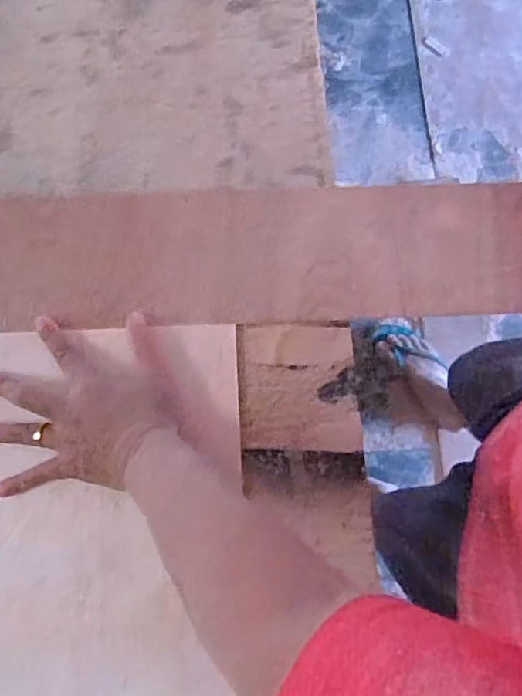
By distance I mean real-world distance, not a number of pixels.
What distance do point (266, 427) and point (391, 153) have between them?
1074 millimetres

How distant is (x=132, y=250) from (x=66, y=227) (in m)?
0.07

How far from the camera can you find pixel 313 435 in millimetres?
585

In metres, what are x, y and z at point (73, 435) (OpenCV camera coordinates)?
(-0.167, 0.071, 0.537)

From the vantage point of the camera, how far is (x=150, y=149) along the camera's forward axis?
0.61m

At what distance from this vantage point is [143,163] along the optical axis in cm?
60.6

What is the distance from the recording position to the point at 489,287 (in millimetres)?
600

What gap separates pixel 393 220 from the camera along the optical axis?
1.988ft

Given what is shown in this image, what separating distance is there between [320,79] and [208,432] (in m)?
0.39

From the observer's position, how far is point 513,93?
1.47m

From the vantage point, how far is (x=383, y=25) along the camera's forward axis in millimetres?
1477

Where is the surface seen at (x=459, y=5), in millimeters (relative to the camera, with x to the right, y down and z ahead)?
(512, -900, 1479)

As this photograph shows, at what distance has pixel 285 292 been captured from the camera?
23.46 inches

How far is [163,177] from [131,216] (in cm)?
5.4

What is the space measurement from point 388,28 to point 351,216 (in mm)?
1145

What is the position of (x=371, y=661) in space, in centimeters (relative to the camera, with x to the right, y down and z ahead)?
(4.2, 12.0, 25.8)

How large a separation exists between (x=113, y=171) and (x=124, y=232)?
7.0 cm

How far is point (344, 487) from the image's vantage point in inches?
22.96
